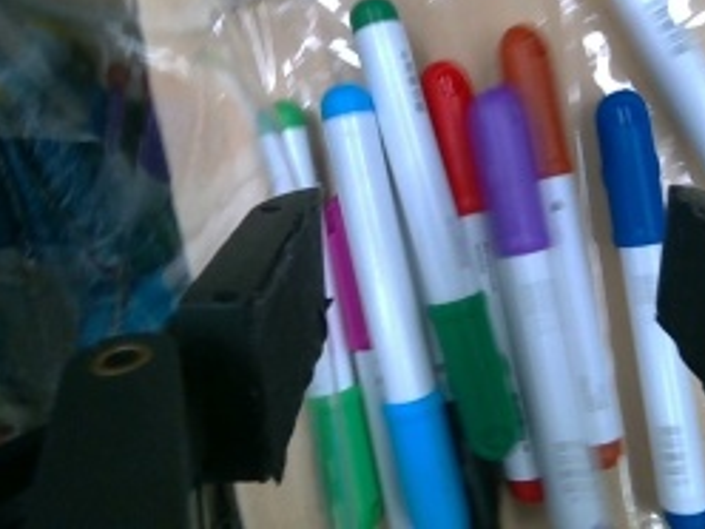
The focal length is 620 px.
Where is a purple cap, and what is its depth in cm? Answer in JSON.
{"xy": [501, 140], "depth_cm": 17.4}
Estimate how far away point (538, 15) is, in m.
0.198
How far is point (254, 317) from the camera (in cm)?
6.7
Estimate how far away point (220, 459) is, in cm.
6.9
